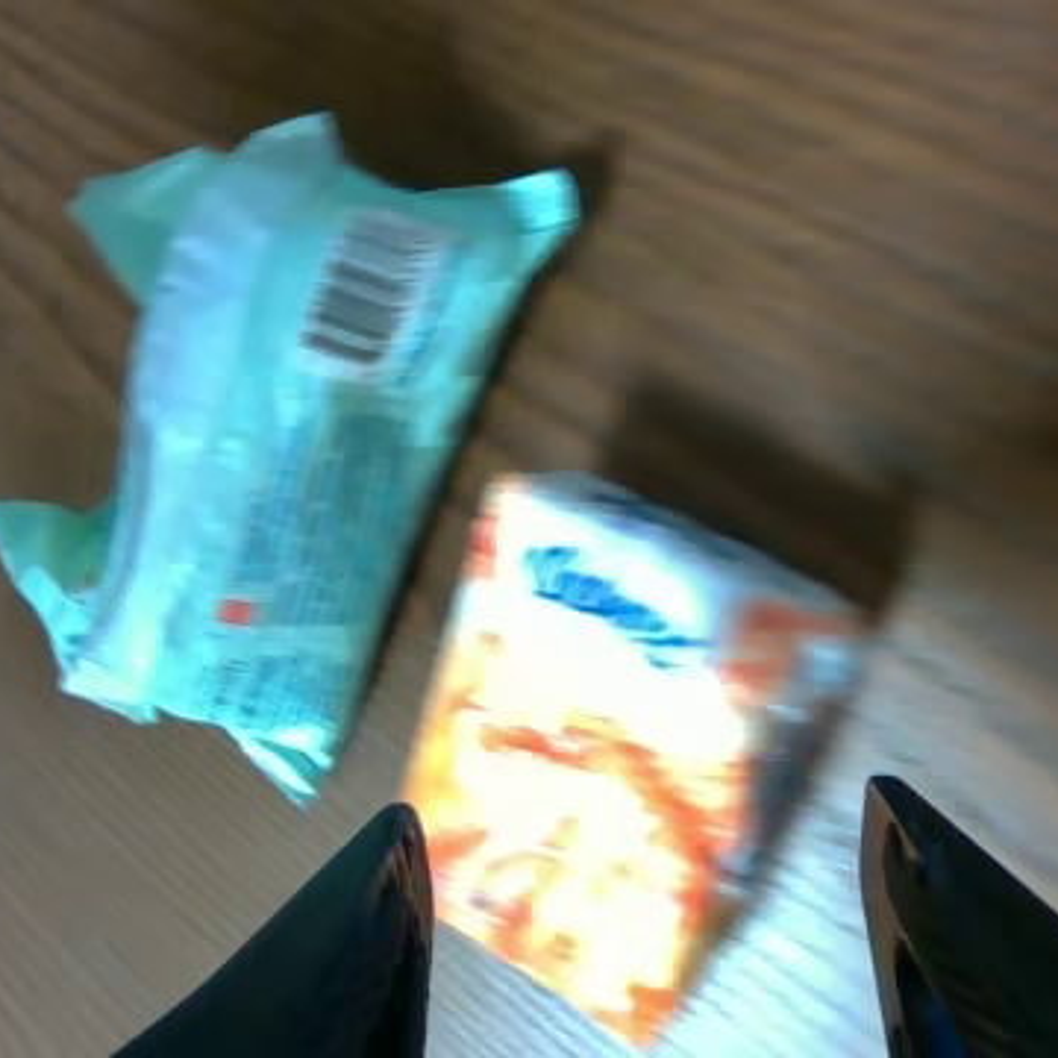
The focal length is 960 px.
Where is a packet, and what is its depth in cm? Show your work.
Location: (327, 283)
Opposite edges: (103, 702), (347, 164)
Span in pixels = √((347 − 103)² + (702 − 164)²) = 591 px
True span ≈ 9.7 cm
Depth = focal length × true span ÷ span in pixels = 960 × 9.7 ÷ 591 = 15.8 cm
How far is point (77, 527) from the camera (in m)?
0.168
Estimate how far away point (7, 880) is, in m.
0.248
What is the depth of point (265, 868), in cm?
20.6
